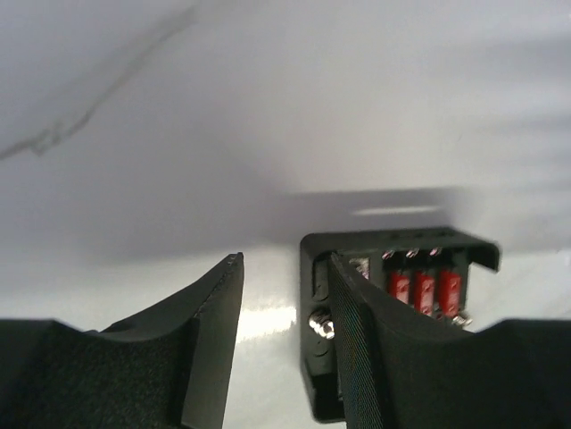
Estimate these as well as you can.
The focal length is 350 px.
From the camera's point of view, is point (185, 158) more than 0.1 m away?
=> Yep.
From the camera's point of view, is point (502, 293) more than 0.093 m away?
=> Yep.
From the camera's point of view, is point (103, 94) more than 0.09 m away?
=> Yep.
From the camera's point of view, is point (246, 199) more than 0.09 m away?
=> Yep.
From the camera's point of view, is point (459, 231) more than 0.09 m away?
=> Yep.
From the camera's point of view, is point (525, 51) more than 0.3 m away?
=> Nope.
